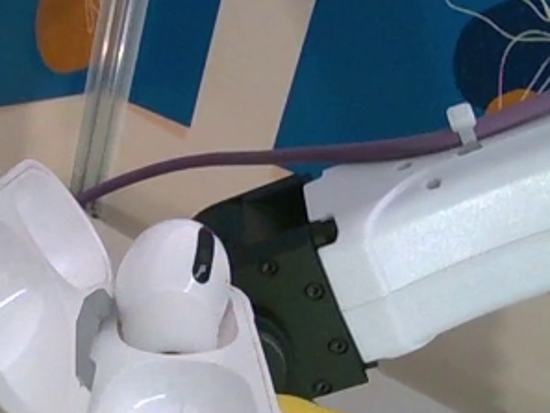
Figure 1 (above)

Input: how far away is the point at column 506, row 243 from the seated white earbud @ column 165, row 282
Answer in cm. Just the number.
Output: 18.9
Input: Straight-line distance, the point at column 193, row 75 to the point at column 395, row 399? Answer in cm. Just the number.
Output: 41.7
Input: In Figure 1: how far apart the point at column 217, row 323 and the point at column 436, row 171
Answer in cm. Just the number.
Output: 18.6
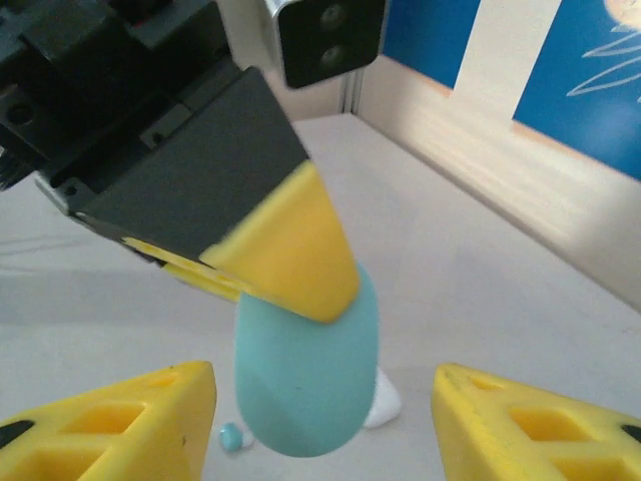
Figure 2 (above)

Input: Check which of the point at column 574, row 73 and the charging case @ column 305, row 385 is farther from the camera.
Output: point at column 574, row 73
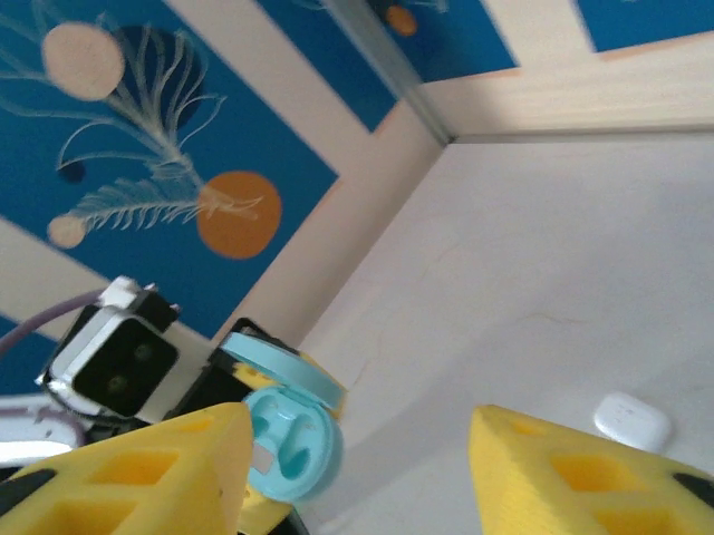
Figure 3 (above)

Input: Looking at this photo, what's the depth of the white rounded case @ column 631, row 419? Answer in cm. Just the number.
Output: 40.2
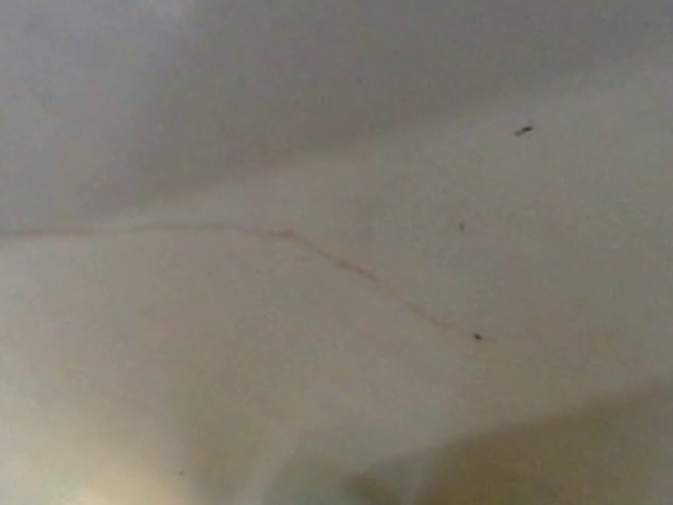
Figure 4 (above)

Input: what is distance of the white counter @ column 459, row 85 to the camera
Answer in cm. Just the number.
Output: 5.9
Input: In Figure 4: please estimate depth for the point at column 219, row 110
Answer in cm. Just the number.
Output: 6.3
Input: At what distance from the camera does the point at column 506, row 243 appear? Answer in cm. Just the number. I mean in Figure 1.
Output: 24.7
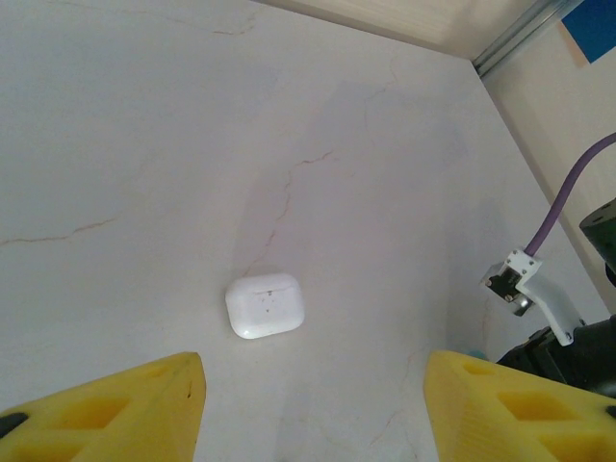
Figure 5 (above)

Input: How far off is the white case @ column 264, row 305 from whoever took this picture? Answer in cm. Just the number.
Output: 27.2
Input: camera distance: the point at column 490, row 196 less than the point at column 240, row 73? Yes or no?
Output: No.
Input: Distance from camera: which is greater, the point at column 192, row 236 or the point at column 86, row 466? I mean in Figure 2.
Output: point at column 192, row 236
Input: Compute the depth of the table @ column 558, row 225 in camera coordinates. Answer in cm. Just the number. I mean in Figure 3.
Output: 61.7
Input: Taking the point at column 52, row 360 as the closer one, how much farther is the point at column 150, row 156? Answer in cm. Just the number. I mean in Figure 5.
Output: 8.5
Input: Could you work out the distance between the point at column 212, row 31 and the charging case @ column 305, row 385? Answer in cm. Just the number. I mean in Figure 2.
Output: 9.7
